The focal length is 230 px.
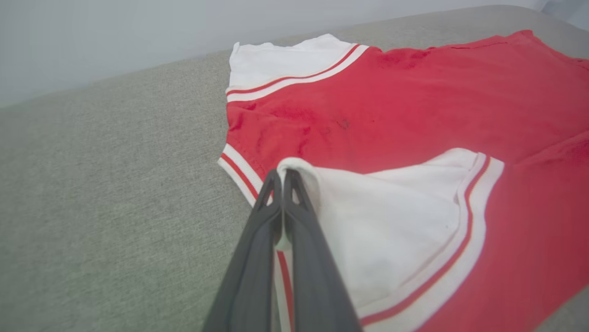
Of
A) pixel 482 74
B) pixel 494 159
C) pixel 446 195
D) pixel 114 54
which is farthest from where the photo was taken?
pixel 114 54

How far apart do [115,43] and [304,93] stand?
385mm

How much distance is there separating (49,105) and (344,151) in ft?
1.03

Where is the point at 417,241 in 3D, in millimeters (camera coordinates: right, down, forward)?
(72, 49, 130)

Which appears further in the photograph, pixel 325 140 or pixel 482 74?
pixel 482 74

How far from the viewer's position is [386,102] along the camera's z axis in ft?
0.70

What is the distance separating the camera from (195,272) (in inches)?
4.95

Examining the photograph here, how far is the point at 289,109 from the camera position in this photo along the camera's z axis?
0.660 ft

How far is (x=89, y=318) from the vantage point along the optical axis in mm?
111

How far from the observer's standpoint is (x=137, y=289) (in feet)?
0.39

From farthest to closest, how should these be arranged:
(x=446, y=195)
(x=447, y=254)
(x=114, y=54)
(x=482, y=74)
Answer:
(x=114, y=54), (x=482, y=74), (x=446, y=195), (x=447, y=254)

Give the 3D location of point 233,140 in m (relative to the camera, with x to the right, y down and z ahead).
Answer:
(-0.049, -0.014, 0.179)

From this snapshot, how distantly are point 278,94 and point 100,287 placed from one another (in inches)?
7.46

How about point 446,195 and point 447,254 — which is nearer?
point 447,254

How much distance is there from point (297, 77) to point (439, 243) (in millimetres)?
191

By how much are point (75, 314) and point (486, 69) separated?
412 millimetres

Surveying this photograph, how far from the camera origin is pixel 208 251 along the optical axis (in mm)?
132

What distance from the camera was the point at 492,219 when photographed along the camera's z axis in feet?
0.45

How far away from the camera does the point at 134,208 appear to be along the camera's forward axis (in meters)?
0.15

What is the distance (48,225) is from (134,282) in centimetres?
8.2

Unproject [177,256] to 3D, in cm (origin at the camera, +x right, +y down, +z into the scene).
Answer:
(-6.9, 5.8, 13.1)

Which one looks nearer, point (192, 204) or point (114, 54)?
point (192, 204)

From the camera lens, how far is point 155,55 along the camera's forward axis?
40.9cm
